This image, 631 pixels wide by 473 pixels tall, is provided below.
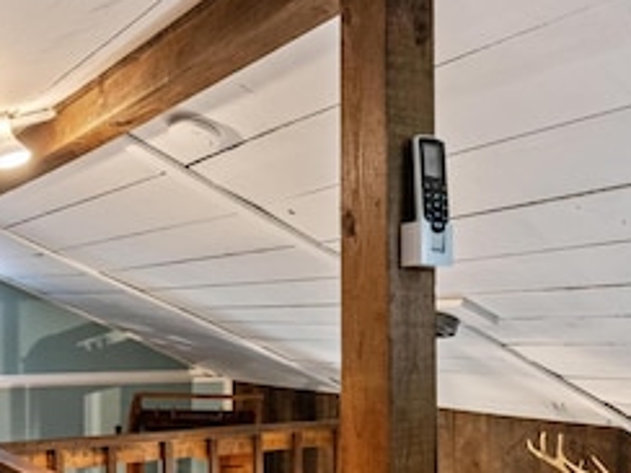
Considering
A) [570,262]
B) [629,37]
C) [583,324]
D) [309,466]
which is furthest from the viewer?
[309,466]

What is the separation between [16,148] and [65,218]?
45.1 inches

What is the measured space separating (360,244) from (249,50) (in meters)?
0.44

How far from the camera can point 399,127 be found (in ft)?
3.04

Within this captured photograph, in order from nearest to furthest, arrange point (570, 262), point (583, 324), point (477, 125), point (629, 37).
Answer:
point (629, 37), point (477, 125), point (570, 262), point (583, 324)

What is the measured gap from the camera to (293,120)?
5.39ft

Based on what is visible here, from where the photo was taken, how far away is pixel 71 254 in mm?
3141

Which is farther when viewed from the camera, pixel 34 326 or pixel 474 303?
pixel 34 326

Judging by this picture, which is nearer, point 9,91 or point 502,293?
point 9,91

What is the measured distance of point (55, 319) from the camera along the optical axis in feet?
15.4

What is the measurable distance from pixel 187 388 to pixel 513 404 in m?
2.62

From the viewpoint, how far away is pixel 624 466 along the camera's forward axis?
316cm

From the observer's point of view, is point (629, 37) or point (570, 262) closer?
point (629, 37)

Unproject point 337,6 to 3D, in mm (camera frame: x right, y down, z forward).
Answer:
(17, -301, 1064)

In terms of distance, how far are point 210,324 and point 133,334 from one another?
1472mm

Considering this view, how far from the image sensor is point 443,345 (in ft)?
9.17

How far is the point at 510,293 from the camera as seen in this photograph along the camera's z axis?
7.19ft

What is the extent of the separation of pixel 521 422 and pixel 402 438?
2769 millimetres

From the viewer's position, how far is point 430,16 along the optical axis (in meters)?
0.97

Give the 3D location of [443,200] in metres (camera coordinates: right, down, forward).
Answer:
(0.14, -0.04, 0.92)

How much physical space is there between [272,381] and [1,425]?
177 cm

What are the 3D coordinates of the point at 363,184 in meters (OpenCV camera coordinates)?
(0.05, -0.06, 0.93)

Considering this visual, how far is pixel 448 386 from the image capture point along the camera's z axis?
3363mm
